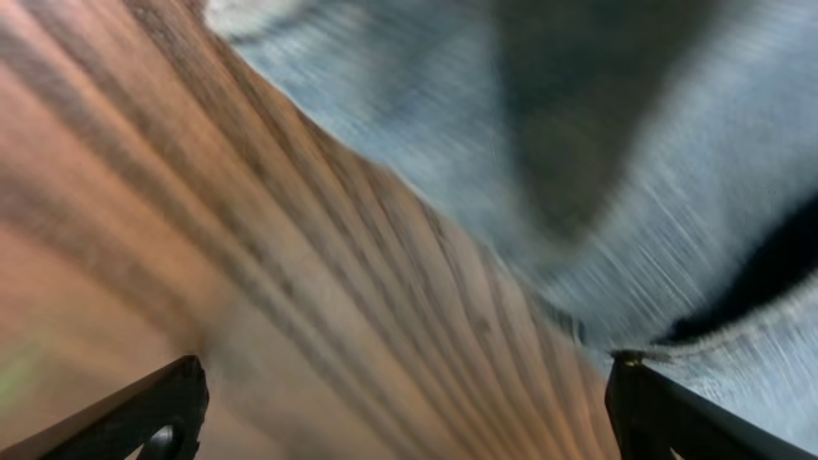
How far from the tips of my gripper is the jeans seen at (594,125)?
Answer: 6.6 cm
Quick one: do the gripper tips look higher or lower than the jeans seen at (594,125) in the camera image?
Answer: lower
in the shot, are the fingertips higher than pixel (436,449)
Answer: yes
